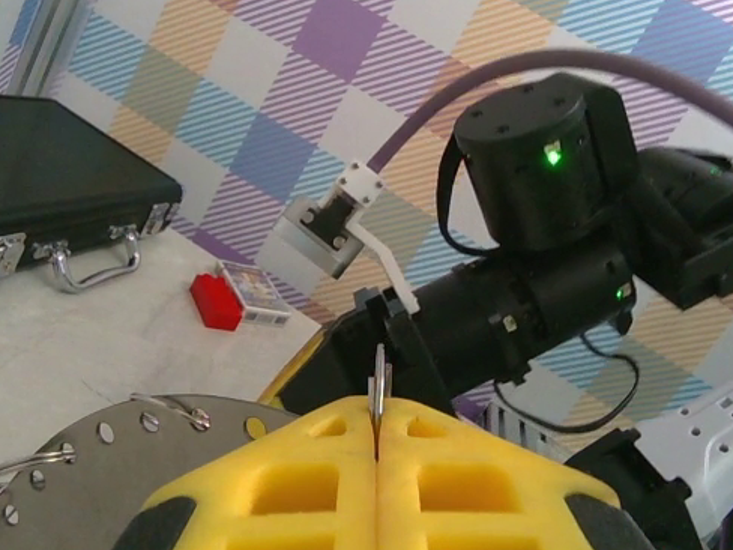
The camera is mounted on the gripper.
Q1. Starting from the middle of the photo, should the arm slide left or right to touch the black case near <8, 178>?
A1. left

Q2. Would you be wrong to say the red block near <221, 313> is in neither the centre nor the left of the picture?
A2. yes

